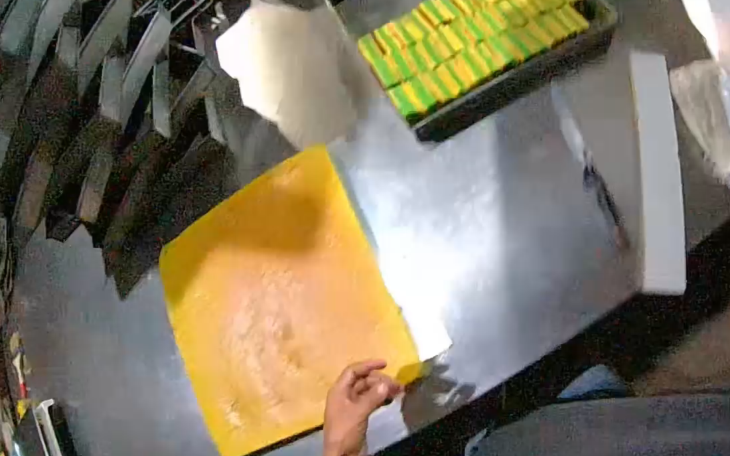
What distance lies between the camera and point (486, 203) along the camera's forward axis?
618 millimetres

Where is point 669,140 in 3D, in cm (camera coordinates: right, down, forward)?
(47.9, -15.1, 52.0)

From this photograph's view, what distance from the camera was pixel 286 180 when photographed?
70.5 cm

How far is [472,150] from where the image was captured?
25.61 inches

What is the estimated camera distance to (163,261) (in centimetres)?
75.5

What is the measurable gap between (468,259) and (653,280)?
286 millimetres

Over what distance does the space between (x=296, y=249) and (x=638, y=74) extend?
2.142 feet

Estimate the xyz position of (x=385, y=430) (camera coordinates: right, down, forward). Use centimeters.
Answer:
(1.6, 30.9, 58.1)

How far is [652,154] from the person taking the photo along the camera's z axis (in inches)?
20.69

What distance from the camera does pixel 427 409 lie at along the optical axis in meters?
0.566

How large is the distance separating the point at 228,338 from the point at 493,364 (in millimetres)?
436

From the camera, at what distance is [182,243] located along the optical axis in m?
0.750

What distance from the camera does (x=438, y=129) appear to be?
65.9 centimetres

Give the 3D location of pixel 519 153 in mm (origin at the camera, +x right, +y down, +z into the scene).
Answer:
(242, -121, 614)

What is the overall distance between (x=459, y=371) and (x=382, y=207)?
0.958 feet

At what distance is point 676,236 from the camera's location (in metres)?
0.487

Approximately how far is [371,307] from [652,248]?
1.415ft

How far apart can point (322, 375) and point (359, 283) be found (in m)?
0.152
